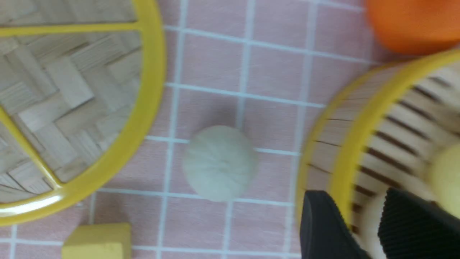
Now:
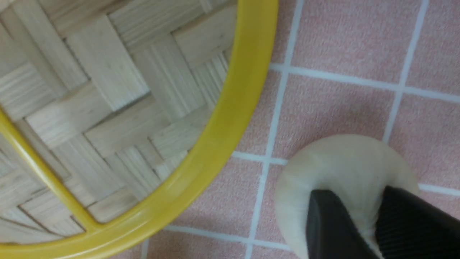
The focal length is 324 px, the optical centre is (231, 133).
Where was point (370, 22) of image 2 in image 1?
[221, 59]
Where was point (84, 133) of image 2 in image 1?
[54, 121]
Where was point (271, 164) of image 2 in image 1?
[174, 143]
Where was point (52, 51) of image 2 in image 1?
[37, 74]
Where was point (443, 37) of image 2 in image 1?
[261, 66]
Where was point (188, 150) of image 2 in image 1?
[119, 131]
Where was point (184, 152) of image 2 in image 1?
[116, 133]
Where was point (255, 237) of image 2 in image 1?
[168, 191]
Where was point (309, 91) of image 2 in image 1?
[192, 97]
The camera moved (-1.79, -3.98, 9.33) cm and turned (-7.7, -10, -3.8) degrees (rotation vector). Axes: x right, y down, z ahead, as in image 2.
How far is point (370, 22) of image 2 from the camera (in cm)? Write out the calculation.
Match in image 1: (221, 59)
Lens distortion: small
Corrected for the turn = (221, 59) rotated by (7.7, 10, 3.8) degrees = (285, 12)
Shift in x = 285 - 370 = -85 px
Pixels from centre = 285 - 231 = 54 px
Depth = (focal length × move right - pixels from centre × move ahead) / shift = (324 × (-1.79) - 54 × 9.33) / (-85) = (-579.96 - 503.82) / (-85) = -1083.78 / (-85) = 12.8 cm
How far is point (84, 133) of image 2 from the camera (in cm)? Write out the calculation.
Match in image 1: (54, 121)
Lens distortion: small
Corrected for the turn = (54, 121) rotated by (7.7, 10, 3.8) degrees = (122, 70)
Shift in y = 70 - 133 = -63 px
Pixels from centre = 70 - 133 = -63 px
Depth = (focal length × move down - pixels from centre × move ahead) / shift = (324 × (-3.98) - (-63) × 9.33) / (-63) = (-1289.52 - (-587.79)) / (-63) = -701.73 / (-63) = 11.1 cm
